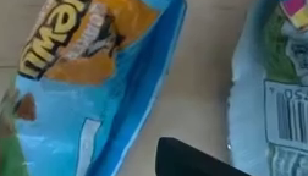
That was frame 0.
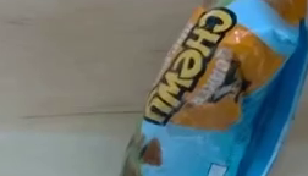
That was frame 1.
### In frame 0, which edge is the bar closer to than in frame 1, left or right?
left

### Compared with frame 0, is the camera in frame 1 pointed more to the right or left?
left

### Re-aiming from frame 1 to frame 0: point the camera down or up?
down

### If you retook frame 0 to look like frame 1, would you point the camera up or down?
up

